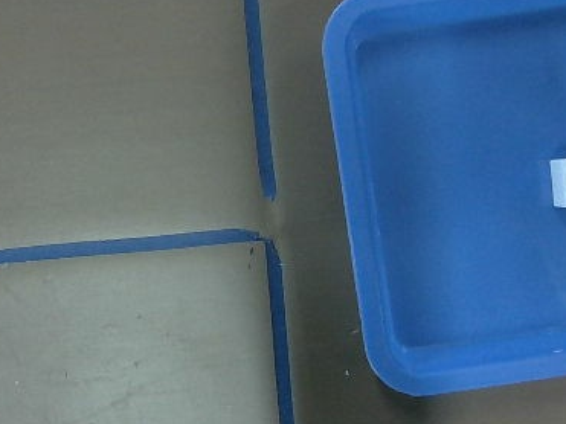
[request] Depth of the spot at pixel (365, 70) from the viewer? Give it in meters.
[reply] That's 0.484 m.
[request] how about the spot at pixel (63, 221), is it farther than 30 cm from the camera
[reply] Yes.
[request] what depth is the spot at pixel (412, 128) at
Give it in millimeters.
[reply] Approximately 488 mm.
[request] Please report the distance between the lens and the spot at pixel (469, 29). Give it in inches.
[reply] Maybe 19.1 in.
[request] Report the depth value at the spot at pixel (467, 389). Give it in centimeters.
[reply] The spot at pixel (467, 389) sits about 50.0 cm away.
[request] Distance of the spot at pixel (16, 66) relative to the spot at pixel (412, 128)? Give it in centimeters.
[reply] 27.4 cm or so.
